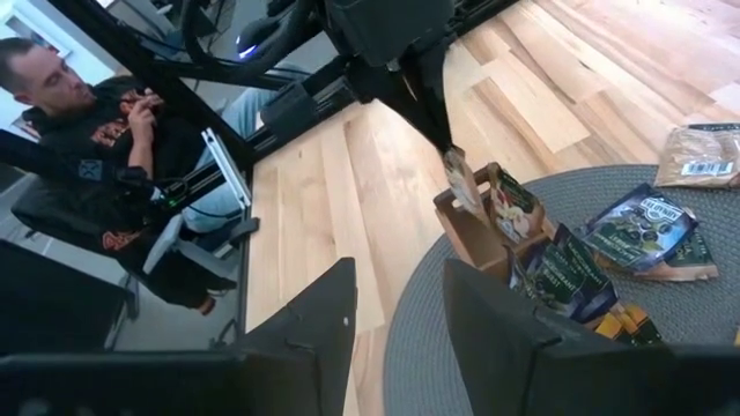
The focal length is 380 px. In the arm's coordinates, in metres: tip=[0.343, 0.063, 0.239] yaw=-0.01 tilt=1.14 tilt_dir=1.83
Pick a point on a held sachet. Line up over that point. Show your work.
Held sachet: at (460, 184)
Where the gripper would land: below the picture
Gap right in the picture ≈ -0.002 m
Gap up in the picture ≈ 0.142 m
Picture right, in the arm's axes = (cos(yaw), sin(yaw)) = (cos(-0.01), sin(-0.01)) = (1.000, -0.010)
Picture up, in the arm's axes = (-sin(yaw), cos(yaw)) = (0.010, 1.000)
Move = gap right × picture right + gap up × picture up = -0.002 × (1.000, -0.010) + 0.142 × (0.010, 1.000) = (-0.001, 0.142) m
New position = tip + move = (0.343, 0.063) + (-0.001, 0.142) = (0.342, 0.205) m
Length of the move = √((-0.001)² + 0.142²) = 0.142 m
Already lined up (within 0.02 m)? 0.142 ≥ 0.02, so no
